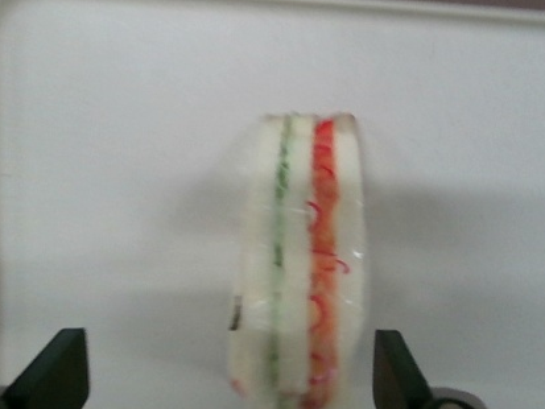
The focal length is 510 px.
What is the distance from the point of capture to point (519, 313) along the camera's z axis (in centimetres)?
29.4

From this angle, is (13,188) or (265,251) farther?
(13,188)

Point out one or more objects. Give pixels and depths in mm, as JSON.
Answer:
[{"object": "sandwich", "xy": [302, 275], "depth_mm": 220}, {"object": "tray", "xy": [112, 116], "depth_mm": 270}]

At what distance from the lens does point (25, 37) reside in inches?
10.20

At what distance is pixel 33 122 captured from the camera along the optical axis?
269 mm

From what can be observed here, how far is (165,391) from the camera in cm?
30.4

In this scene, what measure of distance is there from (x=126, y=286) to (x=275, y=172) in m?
0.115

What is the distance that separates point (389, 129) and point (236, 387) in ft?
0.490

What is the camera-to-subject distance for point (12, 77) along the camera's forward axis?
26.3 cm

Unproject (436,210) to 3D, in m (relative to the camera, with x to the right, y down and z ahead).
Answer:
(0.090, 0.003, 0.281)

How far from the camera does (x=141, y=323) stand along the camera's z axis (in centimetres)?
29.5

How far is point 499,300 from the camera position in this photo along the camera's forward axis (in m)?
0.292

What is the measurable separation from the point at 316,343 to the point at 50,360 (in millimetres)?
118

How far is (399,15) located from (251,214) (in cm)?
12.9

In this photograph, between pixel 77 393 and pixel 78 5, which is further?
pixel 78 5

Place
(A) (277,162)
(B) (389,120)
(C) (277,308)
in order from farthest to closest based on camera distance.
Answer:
1. (B) (389,120)
2. (A) (277,162)
3. (C) (277,308)

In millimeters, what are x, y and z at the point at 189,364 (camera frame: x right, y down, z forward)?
(-48, 92, 300)

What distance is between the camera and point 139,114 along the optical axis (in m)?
0.269
